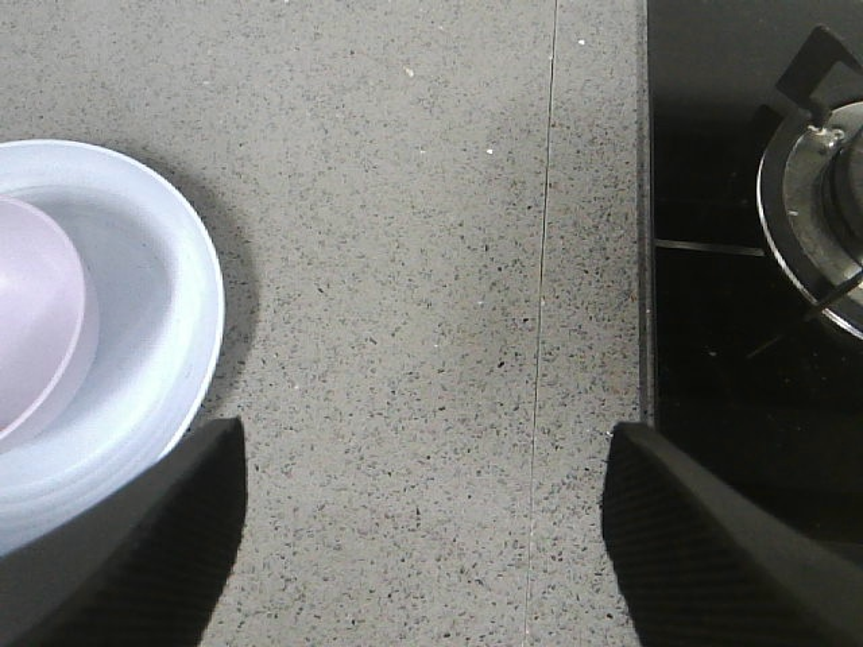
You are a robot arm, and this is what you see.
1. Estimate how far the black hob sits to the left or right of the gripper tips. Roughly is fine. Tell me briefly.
Measured sideways from the fingers, the position of the black hob is 207 mm right.
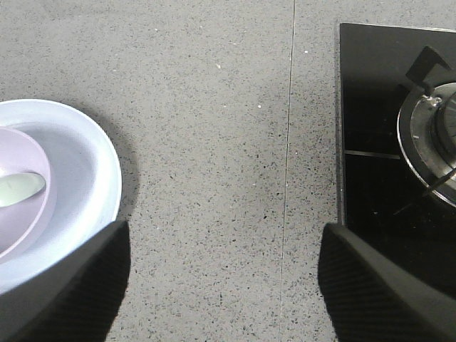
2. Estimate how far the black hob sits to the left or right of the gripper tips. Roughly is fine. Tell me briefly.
Measured sideways from the fingers, the position of the black hob is 180 mm right.
